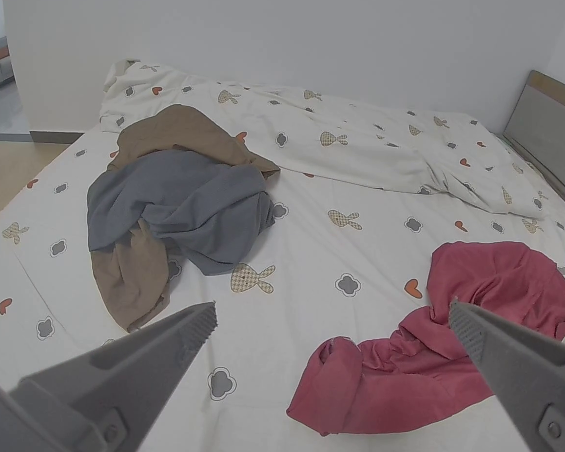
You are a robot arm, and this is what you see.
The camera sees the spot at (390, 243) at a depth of 21.0 inches.
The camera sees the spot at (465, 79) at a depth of 34.1 inches.
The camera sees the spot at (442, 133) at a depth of 34.2 inches.
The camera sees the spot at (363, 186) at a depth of 26.4 inches.
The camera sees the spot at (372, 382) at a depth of 13.1 inches.
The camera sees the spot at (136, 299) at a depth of 16.4 inches.
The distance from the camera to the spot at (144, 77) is 32.8 inches.
